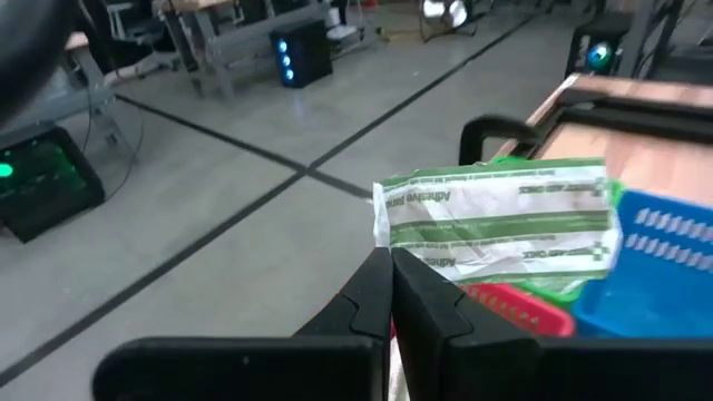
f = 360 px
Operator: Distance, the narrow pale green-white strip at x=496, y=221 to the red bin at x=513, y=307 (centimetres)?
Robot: ~11.2 centimetres
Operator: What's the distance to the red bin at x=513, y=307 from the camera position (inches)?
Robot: ~9.4 inches
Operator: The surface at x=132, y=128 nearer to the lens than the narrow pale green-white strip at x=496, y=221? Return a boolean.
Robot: False
